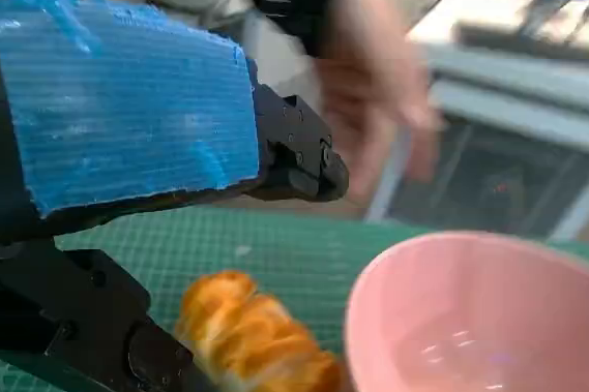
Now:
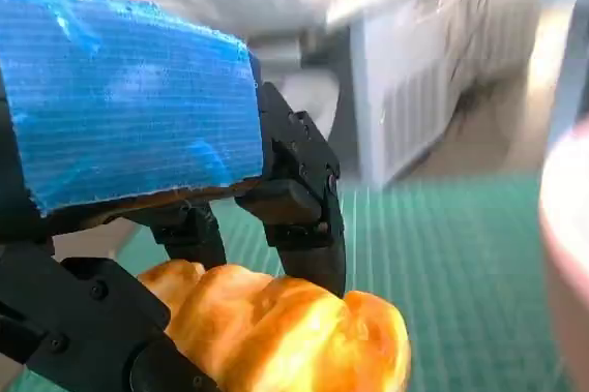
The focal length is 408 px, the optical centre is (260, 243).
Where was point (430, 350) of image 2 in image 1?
hidden
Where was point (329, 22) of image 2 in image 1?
[228, 12]
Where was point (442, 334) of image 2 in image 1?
hidden
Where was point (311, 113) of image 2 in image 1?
hidden
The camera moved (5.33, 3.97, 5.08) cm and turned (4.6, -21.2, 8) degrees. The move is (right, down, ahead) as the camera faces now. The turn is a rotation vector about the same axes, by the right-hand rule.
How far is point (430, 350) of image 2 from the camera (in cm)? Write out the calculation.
Match in image 1: hidden, so can't triangulate
Estimated depth ≈ 18.9 cm
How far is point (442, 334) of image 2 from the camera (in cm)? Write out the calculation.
Match in image 1: hidden, so can't triangulate
Estimated depth ≈ 19.5 cm
